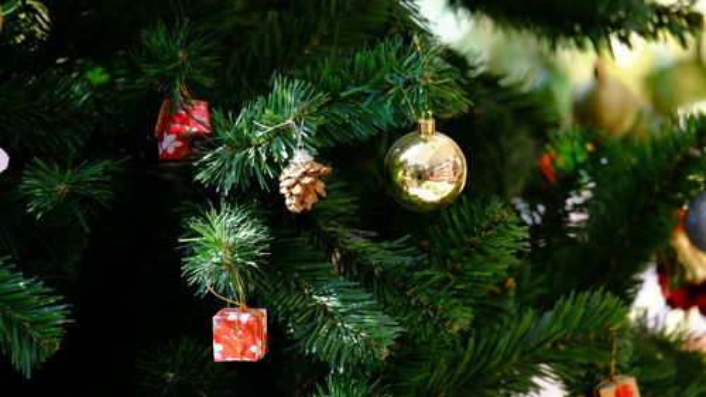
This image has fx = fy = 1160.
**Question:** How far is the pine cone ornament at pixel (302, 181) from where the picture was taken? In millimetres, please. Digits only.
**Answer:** 822

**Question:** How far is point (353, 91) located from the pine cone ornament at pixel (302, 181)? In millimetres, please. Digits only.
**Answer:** 74

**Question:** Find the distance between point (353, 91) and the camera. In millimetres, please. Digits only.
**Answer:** 830

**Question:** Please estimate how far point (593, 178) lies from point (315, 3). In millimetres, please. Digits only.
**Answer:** 351

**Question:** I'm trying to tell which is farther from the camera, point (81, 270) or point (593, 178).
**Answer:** point (593, 178)

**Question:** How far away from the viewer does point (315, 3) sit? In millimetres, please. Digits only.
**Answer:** 1042

